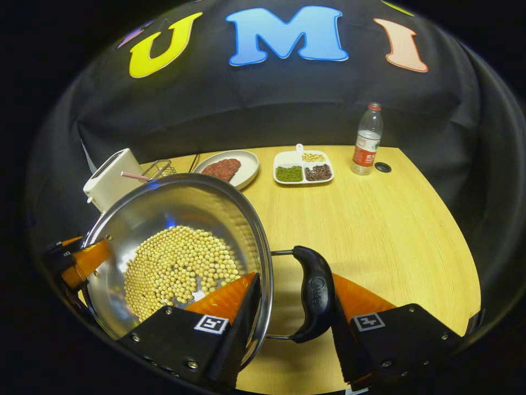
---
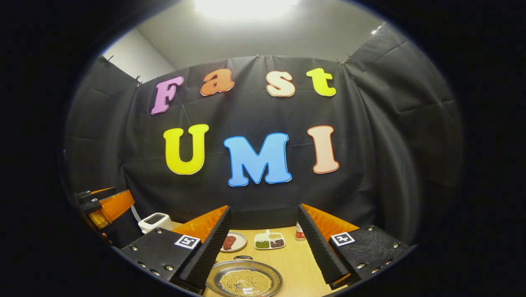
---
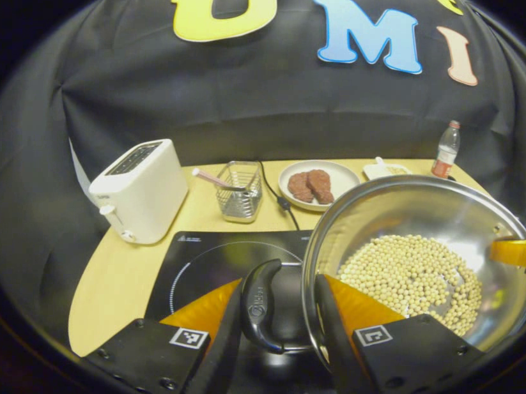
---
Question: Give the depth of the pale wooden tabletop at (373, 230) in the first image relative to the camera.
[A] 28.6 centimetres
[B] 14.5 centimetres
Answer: A

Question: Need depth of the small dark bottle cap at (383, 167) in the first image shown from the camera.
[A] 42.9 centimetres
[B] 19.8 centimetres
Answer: A

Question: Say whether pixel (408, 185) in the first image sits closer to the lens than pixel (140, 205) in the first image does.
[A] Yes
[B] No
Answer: B

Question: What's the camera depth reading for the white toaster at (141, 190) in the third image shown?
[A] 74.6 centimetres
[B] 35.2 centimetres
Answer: B

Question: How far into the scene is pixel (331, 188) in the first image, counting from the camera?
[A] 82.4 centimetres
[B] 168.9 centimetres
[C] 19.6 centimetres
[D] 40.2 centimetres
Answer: D

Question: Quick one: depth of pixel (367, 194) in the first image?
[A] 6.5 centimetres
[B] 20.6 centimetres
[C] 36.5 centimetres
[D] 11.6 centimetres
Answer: C

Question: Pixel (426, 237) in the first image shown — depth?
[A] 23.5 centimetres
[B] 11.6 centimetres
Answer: A

